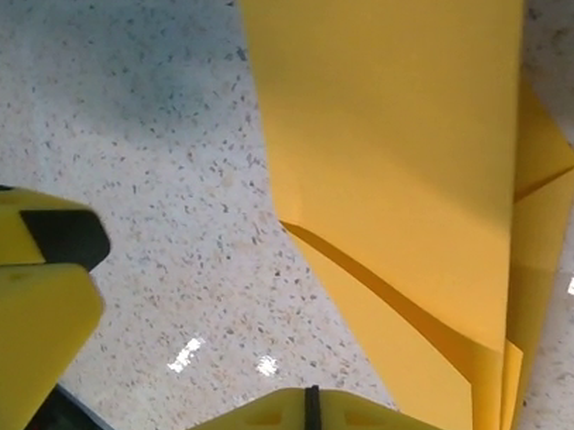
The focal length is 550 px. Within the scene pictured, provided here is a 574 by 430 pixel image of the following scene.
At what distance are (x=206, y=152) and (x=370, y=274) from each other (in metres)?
0.083

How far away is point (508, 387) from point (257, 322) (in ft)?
0.351

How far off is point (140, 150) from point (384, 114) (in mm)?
133

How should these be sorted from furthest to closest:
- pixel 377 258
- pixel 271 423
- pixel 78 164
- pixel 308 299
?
pixel 78 164 → pixel 308 299 → pixel 377 258 → pixel 271 423

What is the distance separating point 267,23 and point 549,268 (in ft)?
0.335

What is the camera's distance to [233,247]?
0.221 m

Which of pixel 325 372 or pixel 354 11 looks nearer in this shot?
pixel 354 11

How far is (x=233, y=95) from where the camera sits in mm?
192

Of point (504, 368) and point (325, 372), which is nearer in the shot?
point (504, 368)

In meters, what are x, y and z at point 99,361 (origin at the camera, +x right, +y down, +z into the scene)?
(-0.116, 0.091, 0.345)

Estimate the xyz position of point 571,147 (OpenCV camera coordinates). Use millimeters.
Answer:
(67, -16, 127)

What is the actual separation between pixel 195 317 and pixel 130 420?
13.1 cm

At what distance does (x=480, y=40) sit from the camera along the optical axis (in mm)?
113

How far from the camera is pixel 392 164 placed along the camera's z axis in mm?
144

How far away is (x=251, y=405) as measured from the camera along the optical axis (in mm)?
81

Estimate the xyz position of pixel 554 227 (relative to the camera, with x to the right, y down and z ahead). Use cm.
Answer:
(6.6, 0.3, 13.4)

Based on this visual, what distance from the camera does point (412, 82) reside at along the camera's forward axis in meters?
0.129

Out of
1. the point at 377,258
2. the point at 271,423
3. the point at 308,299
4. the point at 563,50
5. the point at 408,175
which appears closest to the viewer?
the point at 271,423

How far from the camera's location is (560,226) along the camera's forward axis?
134 mm

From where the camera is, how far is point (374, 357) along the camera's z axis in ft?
0.606

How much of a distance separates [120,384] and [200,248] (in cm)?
14.9

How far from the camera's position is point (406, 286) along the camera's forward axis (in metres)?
0.159

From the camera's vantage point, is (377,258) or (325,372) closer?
(377,258)
